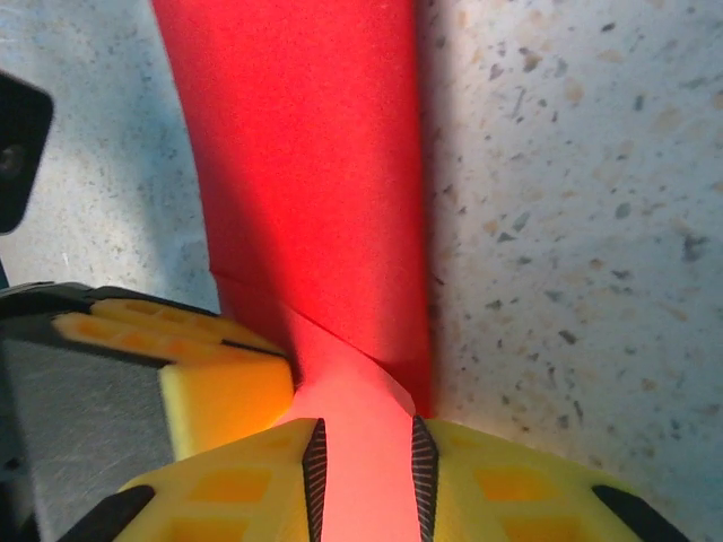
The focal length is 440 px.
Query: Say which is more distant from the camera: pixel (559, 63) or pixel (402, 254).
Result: pixel (402, 254)
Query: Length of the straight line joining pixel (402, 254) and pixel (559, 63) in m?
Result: 0.044 meters
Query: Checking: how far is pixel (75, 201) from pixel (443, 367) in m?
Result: 0.251 meters
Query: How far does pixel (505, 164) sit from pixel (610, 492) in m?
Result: 0.052 meters
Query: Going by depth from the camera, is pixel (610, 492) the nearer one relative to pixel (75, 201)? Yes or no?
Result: yes
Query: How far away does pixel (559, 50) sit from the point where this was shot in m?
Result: 0.064 meters
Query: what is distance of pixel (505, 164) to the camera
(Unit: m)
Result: 0.074 meters
